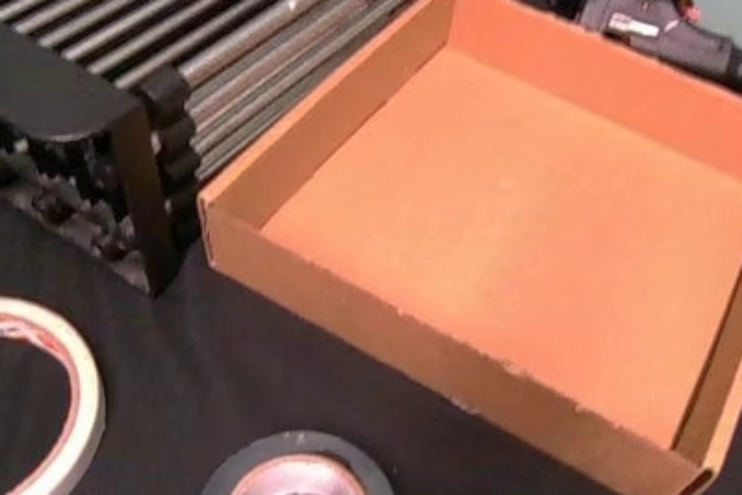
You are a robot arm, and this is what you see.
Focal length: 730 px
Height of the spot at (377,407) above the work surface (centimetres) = 0
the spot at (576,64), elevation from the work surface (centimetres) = 2
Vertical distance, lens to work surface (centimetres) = 24
